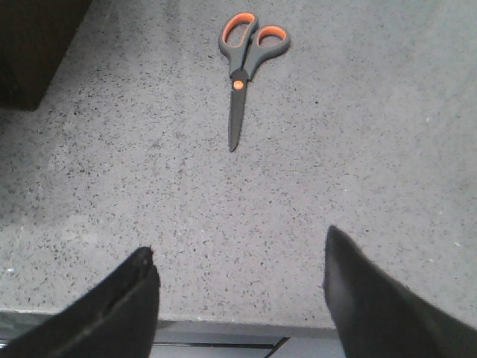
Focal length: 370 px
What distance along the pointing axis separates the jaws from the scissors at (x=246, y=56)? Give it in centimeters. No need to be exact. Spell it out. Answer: Thirty-two centimetres
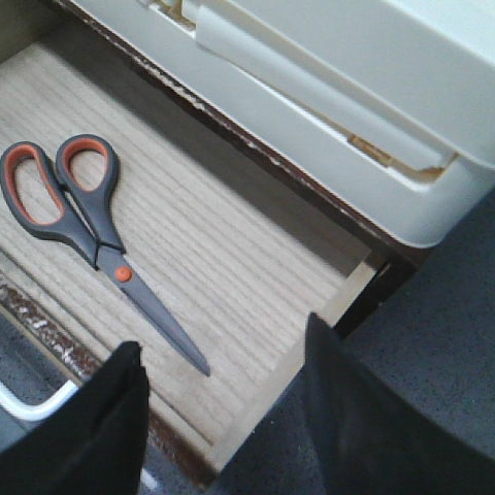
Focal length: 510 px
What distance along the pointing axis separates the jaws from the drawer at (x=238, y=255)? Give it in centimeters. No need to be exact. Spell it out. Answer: Twenty centimetres
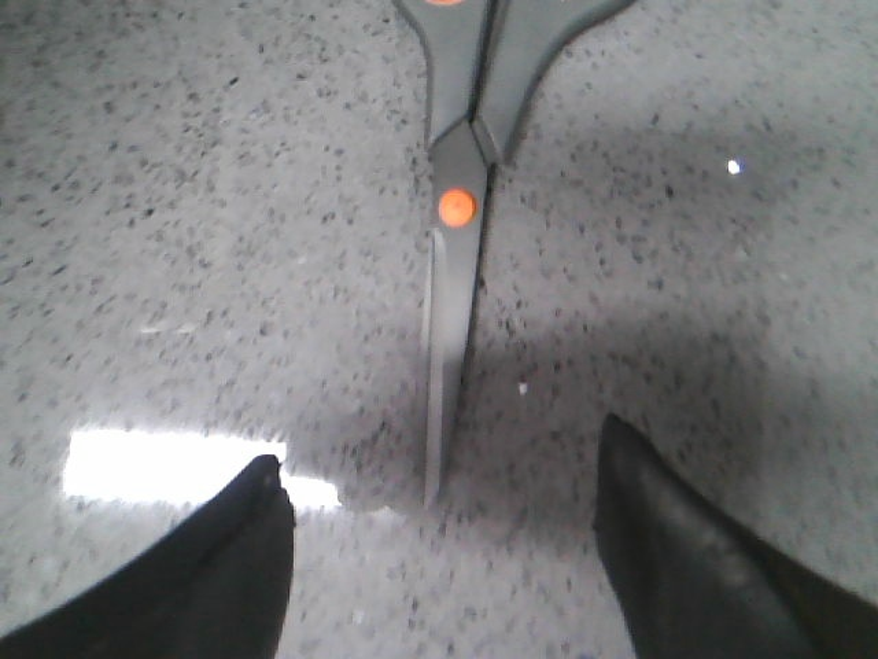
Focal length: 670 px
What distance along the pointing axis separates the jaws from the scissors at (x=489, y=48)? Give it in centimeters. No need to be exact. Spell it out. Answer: Eleven centimetres
